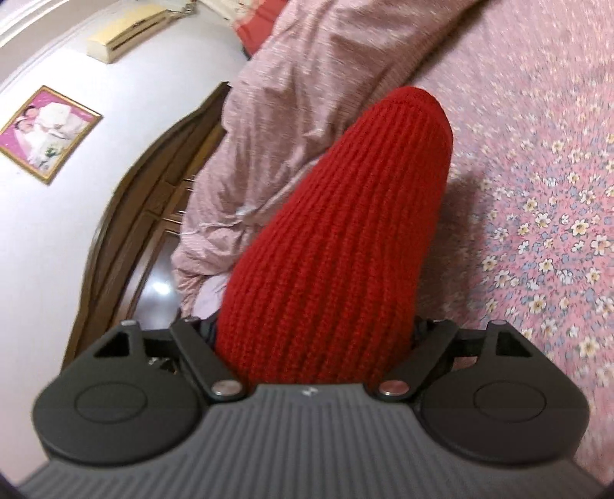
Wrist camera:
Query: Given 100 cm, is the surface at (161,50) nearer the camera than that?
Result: no
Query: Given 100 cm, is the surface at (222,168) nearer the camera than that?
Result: yes
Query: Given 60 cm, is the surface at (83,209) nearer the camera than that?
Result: no
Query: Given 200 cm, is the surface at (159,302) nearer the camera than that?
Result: yes
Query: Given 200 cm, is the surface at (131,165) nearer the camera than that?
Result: yes
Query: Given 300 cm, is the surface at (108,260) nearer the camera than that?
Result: yes
